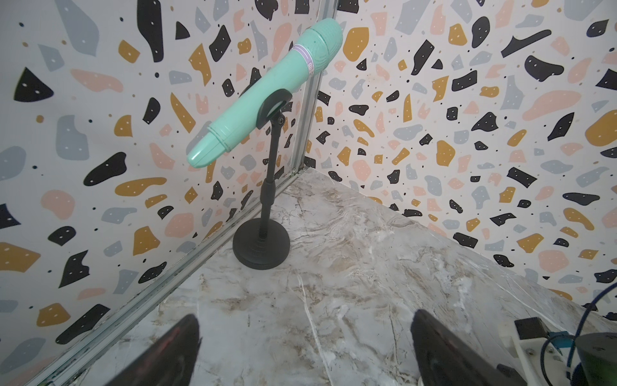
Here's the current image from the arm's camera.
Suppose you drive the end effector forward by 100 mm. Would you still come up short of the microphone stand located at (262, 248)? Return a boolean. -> True
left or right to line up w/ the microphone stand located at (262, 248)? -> Left
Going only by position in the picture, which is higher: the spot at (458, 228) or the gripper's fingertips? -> The spot at (458, 228)
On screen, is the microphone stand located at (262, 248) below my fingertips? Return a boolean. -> False
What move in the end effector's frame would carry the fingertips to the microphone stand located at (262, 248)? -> 81 mm to the left, then 174 mm down, then 267 mm forward
